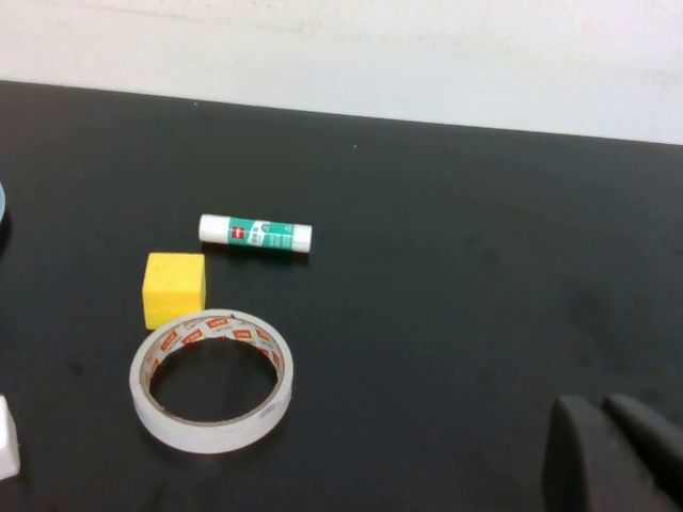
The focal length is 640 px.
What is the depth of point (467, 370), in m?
0.442
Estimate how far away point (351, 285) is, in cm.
49.4
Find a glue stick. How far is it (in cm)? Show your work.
Location: (217, 229)
Opposite edges: (200, 227), (310, 239)
Size in the image = sqrt((310 - 200)^2 + (239 - 227)^2) = 111 px
Actual size ≈ 8.7 cm
Depth = focal length * actual size / size in the image = 640 * 8.7 / 111 = 50.2 cm
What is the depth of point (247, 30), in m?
0.646
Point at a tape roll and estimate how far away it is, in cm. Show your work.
Location: (184, 434)
Opposite edges: (129, 381), (292, 381)
Size in the image = 292 - 129 = 163 px
Actual size ≈ 9.6 cm
Depth = focal length * actual size / size in the image = 640 * 9.6 / 163 = 37.7 cm
